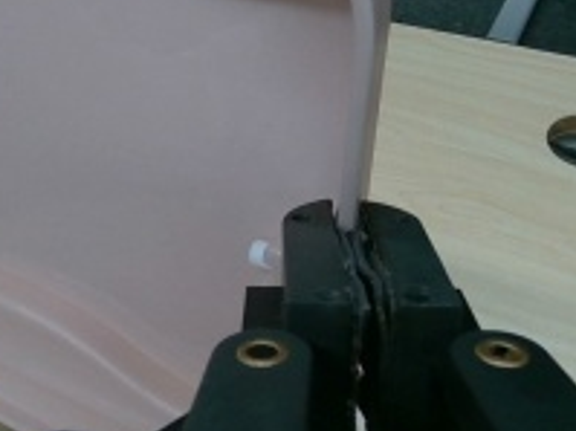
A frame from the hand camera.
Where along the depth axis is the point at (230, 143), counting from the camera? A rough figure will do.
Looking through the camera, the point at (230, 143) is about 13 cm away.

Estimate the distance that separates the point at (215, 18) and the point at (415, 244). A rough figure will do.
The distance from the point at (215, 18) to the point at (415, 244) is 6 cm.

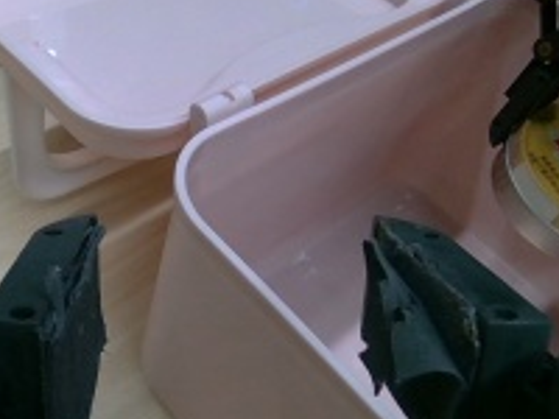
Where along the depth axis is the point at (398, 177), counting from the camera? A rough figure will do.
Looking through the camera, the point at (398, 177) is about 37 cm away.

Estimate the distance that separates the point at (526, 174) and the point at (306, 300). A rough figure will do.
The distance from the point at (526, 174) to the point at (306, 300) is 11 cm.

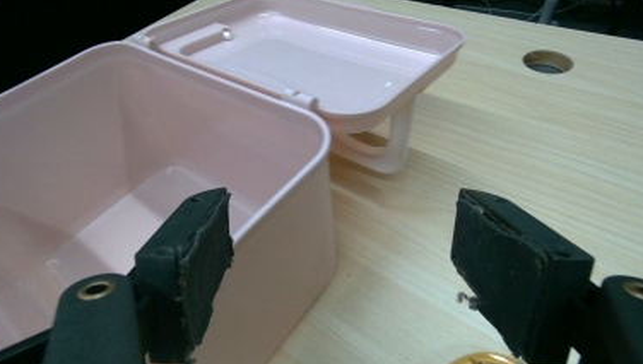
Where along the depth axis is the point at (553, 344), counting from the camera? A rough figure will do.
Looking through the camera, the point at (553, 344) is about 7 cm away.

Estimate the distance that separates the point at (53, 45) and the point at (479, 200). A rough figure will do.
The distance from the point at (53, 45) to the point at (479, 200) is 104 cm.

